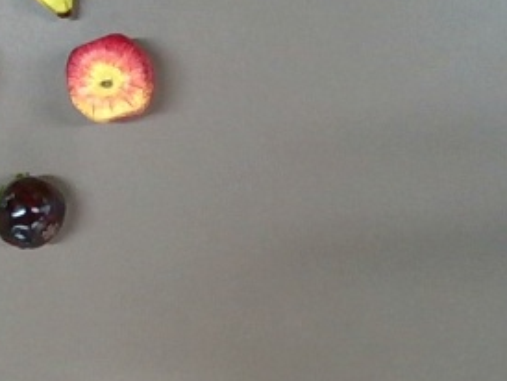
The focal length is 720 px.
Prompt: Which vertical edge of the picture, left or right, is nearest to the apple?
A) left
B) right
Response: A) left

Prompt: Turning the image 90 degrees clockwise, in which half would the apple land, bottom or top?
A) bottom
B) top
Response: B) top

Prompt: For someone facing the lens head-on, which arm, right or left, could reach the dark purple fruit at <26, 211> without crossing their body?
A) right
B) left
Response: A) right

